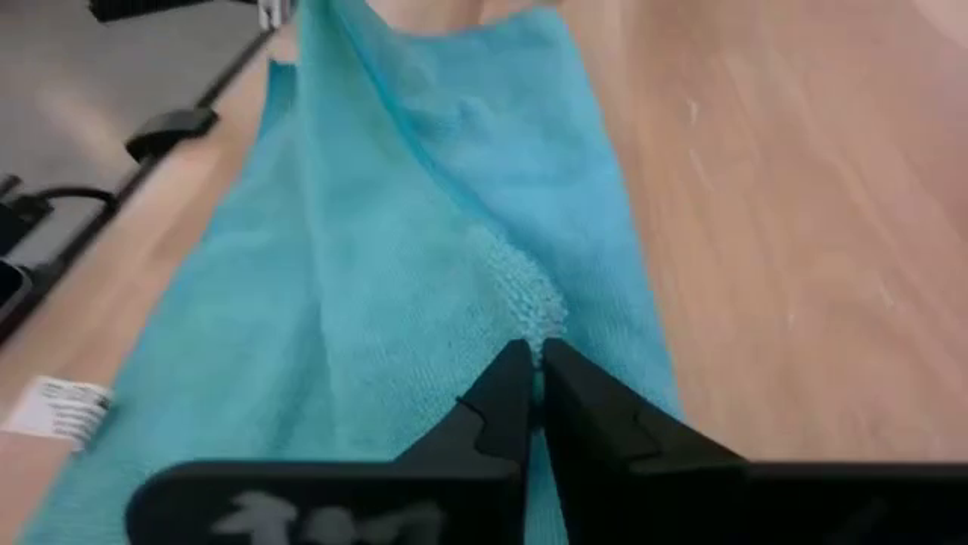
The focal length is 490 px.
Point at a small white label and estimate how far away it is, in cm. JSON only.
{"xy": [58, 411], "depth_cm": 15.9}
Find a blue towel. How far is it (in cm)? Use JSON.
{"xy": [418, 239], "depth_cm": 18.8}
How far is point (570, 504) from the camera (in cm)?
8.2
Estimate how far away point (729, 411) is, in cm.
13.4
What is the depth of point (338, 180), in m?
0.218
